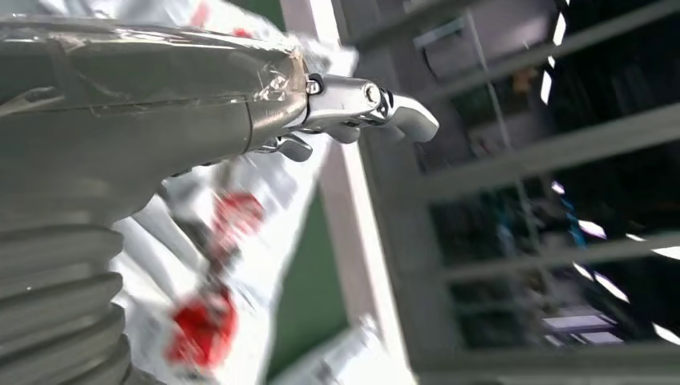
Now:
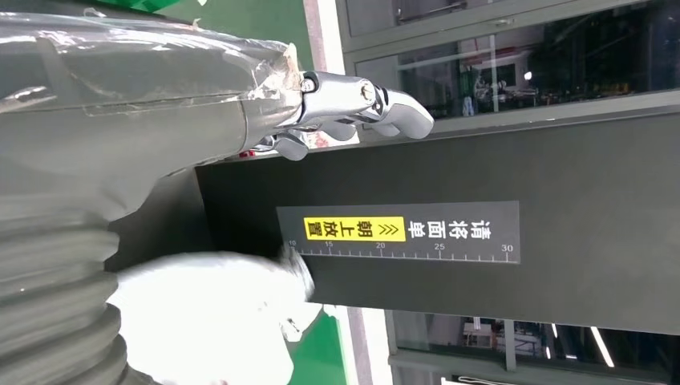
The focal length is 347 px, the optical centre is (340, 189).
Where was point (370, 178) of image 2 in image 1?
out of view
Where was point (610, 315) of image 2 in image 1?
out of view
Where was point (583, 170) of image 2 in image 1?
out of view
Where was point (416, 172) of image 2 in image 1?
out of view
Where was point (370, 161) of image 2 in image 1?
out of view
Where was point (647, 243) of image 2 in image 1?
out of view
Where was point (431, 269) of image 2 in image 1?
out of view
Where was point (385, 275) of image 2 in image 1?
out of view
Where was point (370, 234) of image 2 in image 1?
out of view
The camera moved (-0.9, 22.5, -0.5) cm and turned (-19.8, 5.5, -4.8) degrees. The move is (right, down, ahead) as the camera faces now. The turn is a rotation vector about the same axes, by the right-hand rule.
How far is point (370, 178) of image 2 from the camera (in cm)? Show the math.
Match in image 1: out of view, so can't triangulate
Depth ≈ 28.2 cm
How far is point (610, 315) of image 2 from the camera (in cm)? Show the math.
Match in image 1: out of view, so can't triangulate
Depth ≈ 23.7 cm
